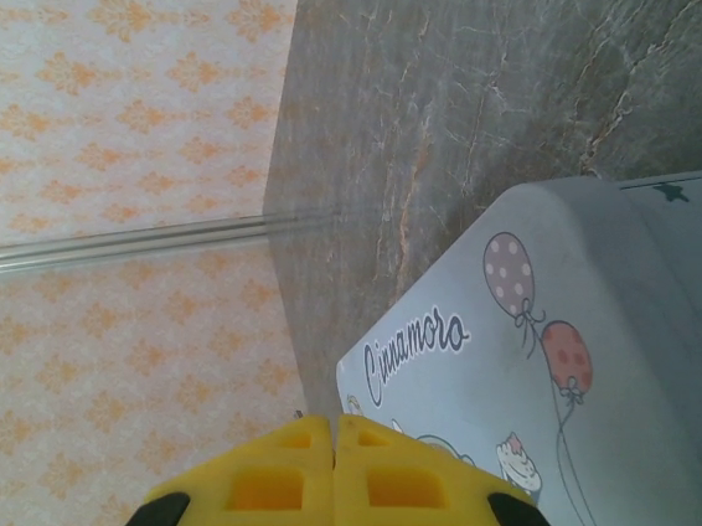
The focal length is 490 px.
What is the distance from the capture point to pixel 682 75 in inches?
5.30

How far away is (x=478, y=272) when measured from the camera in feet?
0.35

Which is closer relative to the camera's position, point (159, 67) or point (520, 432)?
point (520, 432)

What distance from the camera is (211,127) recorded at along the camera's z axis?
60.7 centimetres

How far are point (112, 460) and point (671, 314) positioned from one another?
2.499 ft

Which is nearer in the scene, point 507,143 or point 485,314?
point 485,314

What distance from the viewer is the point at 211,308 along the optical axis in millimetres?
797

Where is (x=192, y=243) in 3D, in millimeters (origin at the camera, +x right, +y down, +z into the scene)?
(-269, -33, 815)

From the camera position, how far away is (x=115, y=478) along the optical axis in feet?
2.19

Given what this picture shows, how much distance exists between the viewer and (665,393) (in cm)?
7.2

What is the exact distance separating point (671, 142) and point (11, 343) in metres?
0.83

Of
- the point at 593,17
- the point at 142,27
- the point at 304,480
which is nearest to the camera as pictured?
the point at 304,480

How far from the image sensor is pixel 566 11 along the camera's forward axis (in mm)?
167

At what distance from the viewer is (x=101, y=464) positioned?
2.197 ft

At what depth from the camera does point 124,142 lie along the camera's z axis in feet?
1.94

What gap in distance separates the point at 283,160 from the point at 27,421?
20.30 inches

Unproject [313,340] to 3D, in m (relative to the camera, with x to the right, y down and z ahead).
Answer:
(-0.047, 0.095, 0.599)

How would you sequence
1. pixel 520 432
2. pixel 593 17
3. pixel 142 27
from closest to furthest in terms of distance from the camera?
pixel 520 432, pixel 593 17, pixel 142 27

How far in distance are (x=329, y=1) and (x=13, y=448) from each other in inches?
27.56

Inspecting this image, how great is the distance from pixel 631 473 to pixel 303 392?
2.398ft

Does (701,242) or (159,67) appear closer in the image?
(701,242)

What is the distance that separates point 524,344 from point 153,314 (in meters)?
0.76

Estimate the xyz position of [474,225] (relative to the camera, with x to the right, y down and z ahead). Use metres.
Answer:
(0.027, -0.008, 0.107)
